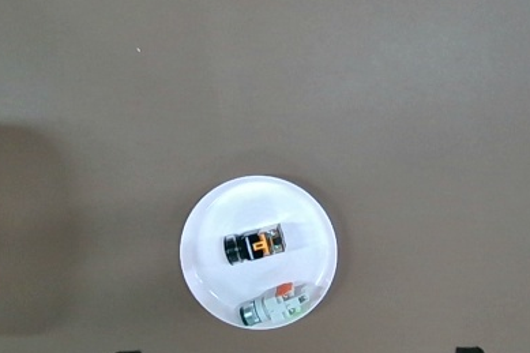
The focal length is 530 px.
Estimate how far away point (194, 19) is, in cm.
61.1
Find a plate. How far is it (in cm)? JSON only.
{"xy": [244, 205], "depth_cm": 62.5}
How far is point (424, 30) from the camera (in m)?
0.61
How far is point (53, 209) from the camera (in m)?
0.63
